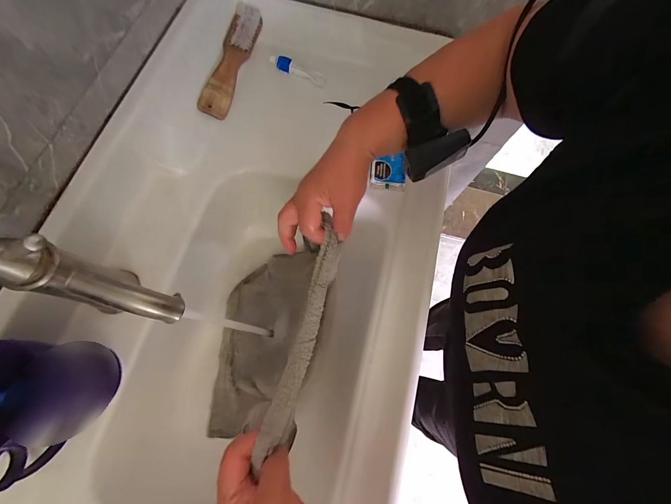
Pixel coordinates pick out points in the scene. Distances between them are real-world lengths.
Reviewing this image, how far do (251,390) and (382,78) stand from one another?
1.847 ft

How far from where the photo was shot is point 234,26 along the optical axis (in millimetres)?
478

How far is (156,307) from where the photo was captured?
1.005 ft

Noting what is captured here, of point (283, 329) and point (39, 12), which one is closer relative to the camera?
point (39, 12)

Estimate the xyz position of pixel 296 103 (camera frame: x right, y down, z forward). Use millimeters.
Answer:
(-67, -255, 503)

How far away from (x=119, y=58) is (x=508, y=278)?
509 millimetres

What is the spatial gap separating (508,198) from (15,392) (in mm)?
520

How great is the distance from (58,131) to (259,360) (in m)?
0.395

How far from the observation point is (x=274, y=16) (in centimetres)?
50.0

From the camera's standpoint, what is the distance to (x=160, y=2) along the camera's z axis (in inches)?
15.71

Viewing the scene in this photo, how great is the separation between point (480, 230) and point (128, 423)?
0.507 metres

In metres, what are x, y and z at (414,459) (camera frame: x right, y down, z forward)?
(0.261, 0.684, 0.965)

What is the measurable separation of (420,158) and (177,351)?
467mm

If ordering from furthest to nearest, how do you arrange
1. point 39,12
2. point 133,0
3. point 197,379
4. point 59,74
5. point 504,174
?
point 504,174 → point 197,379 → point 133,0 → point 59,74 → point 39,12

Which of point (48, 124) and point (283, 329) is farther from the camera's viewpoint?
point (283, 329)

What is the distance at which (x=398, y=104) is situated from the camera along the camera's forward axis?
0.302m

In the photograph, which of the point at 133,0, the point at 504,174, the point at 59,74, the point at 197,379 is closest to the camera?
the point at 59,74

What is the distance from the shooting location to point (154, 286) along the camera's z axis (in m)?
0.411

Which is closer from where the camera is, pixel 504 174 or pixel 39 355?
pixel 39 355

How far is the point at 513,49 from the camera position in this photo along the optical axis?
27.0 cm

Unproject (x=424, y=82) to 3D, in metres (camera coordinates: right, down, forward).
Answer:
(0.091, -0.173, 0.300)

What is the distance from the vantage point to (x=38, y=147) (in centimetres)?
31.1

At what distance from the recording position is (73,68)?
31.8 centimetres
